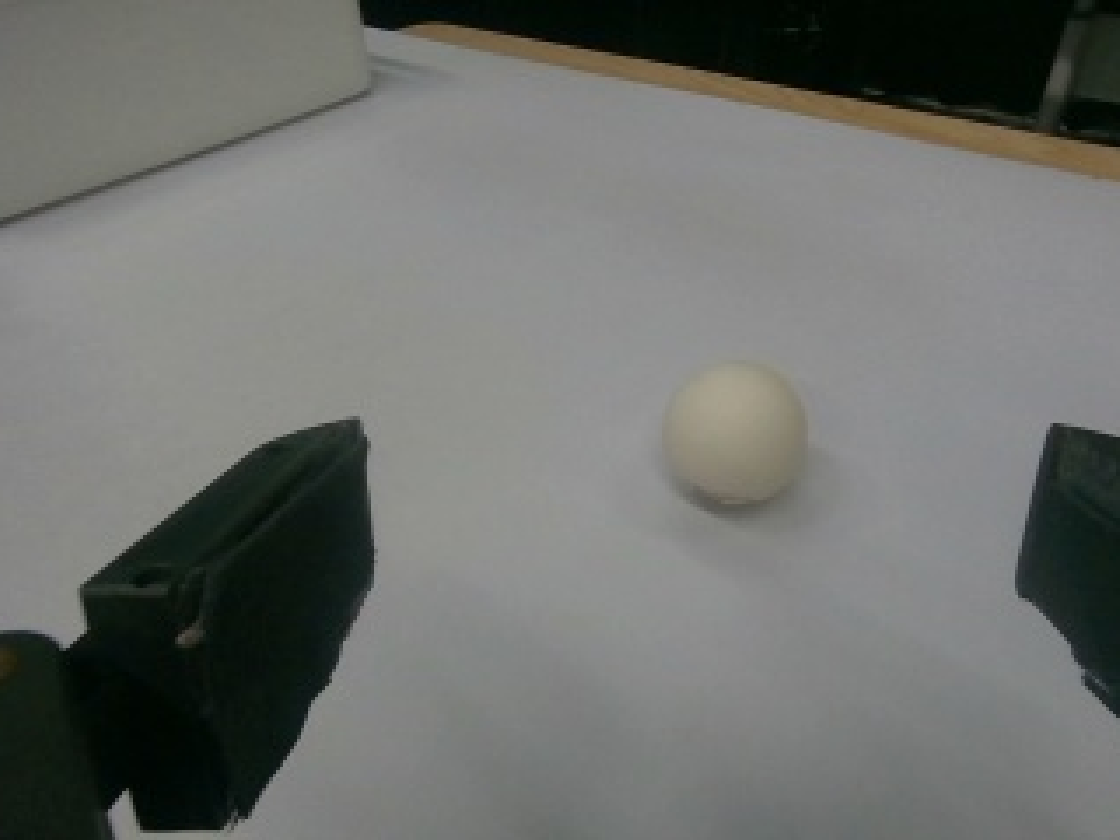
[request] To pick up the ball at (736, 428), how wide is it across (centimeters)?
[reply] around 3.8 cm
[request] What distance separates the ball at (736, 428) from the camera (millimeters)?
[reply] around 195 mm
